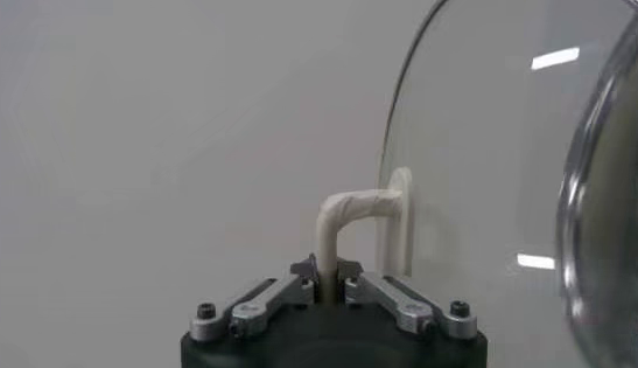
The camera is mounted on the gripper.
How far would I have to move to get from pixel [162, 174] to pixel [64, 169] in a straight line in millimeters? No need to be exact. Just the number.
125
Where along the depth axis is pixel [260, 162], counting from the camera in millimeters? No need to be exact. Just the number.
464
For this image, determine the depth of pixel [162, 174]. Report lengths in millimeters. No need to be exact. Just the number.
458
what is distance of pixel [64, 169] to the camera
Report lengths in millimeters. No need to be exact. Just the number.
459
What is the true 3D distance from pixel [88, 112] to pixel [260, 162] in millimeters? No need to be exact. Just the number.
230
